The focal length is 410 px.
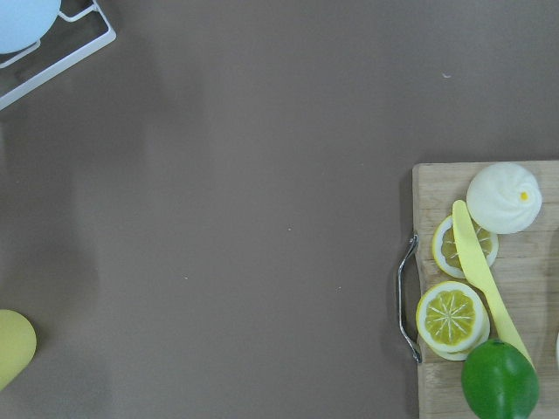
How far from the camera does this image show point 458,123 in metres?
0.38

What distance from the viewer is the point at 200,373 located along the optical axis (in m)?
0.36

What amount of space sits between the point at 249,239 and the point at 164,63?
0.17 metres

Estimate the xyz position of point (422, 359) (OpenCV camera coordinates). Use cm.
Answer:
(12.5, 12.9, 35.6)

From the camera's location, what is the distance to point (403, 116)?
14.66 inches

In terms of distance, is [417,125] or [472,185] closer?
[472,185]

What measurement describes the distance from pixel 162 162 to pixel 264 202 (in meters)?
0.10

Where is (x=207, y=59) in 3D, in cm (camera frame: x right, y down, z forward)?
(-6.5, -13.6, 36.4)

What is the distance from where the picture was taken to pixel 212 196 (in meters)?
0.36

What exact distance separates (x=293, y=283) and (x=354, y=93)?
0.593 ft

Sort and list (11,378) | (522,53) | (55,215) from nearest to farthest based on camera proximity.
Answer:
1. (11,378)
2. (55,215)
3. (522,53)

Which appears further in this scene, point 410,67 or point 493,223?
point 410,67

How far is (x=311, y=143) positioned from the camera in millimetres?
368

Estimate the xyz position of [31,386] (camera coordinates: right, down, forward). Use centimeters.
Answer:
(-21.7, 15.2, 35.3)

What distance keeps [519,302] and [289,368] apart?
0.697 feet

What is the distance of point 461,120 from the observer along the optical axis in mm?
375

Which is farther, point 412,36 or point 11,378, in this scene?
point 412,36

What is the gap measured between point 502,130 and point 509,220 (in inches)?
3.96

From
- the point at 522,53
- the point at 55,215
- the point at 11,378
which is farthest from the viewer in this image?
the point at 522,53

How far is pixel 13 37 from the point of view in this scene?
266 mm

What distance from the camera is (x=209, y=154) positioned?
363mm

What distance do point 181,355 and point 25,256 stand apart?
16.1cm

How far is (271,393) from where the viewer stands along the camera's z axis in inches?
14.27
